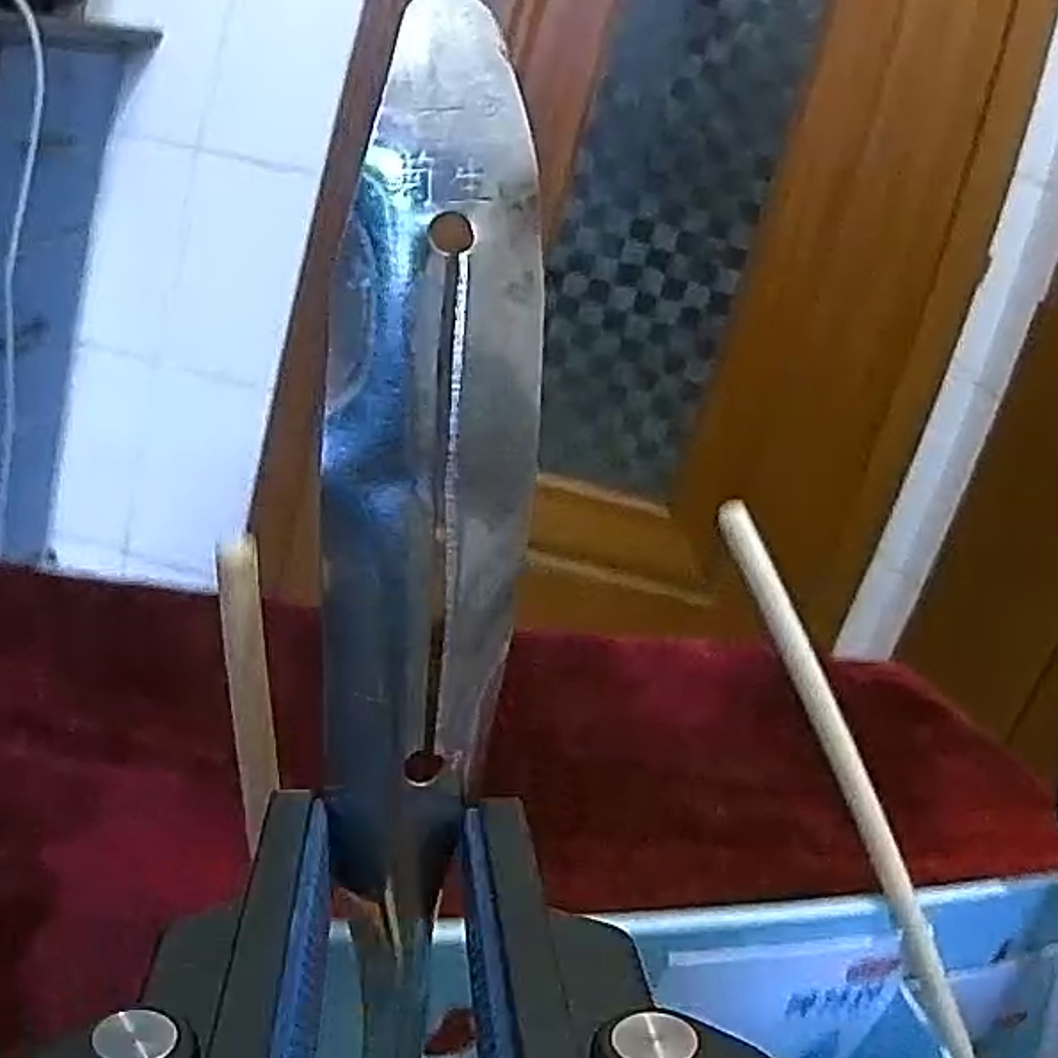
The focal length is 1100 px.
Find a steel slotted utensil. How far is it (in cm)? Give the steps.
Position in the image: (434, 283)
Endpoints: (322, 634), (507, 642)
Size in the image = √((507 − 322)² + (642 − 634)²) = 185 px
Actual size ≈ 1.8 cm
Distance = focal length × actual size ÷ size in the image = 1100 × 1.8 ÷ 185 = 10.7 cm
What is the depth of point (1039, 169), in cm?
123.1
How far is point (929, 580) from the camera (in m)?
1.324
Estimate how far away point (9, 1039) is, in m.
0.220
